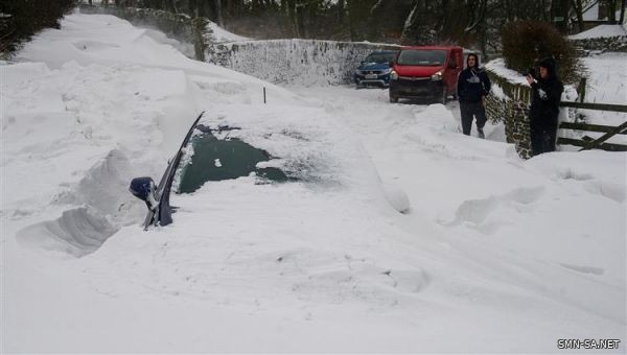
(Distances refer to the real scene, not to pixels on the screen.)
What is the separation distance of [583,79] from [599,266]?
19.4ft

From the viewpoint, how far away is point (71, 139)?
6621mm

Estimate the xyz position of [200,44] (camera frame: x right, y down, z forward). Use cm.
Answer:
(-401, -471, 1816)

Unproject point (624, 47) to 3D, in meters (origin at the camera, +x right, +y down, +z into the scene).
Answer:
(13.87, -5.80, 22.91)

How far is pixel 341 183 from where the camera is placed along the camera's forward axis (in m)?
4.32

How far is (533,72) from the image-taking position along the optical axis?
7406mm

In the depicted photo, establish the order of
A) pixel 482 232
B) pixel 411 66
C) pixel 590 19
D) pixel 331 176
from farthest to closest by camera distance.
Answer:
pixel 590 19, pixel 411 66, pixel 482 232, pixel 331 176

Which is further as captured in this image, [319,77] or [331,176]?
[319,77]

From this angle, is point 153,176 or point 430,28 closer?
point 153,176

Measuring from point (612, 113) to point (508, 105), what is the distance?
2.29 metres

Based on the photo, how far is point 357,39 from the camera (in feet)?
107

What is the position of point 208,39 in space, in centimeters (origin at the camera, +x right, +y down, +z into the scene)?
(-373, -492, 1823)

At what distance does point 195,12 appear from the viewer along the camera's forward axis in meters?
34.1

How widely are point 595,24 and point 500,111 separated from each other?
32391 mm

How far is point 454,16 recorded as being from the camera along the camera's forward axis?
3111 centimetres

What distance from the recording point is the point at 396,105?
49.0ft

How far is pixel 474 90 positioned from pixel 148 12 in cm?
2115

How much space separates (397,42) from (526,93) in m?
22.9

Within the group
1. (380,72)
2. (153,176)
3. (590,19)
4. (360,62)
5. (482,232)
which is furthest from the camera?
(590,19)

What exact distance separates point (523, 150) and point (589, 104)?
5.45 feet

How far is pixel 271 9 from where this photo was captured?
3434 cm

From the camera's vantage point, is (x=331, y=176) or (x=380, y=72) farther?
(x=380, y=72)

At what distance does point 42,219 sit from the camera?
437 cm
